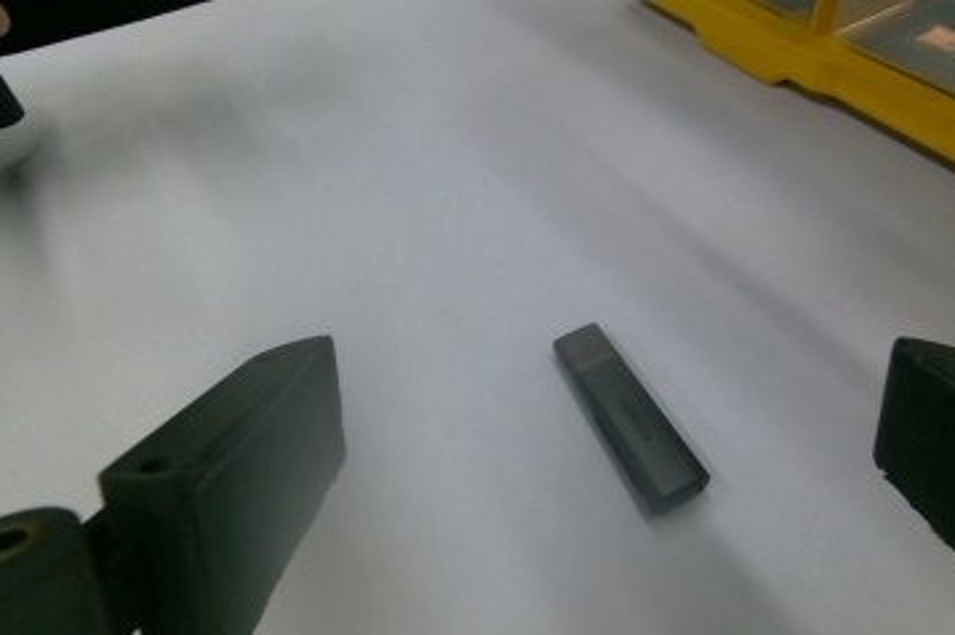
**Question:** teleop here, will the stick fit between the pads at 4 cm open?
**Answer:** yep

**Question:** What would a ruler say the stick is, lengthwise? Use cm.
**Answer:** 6.1 cm

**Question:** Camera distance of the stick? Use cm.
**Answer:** 16.3 cm

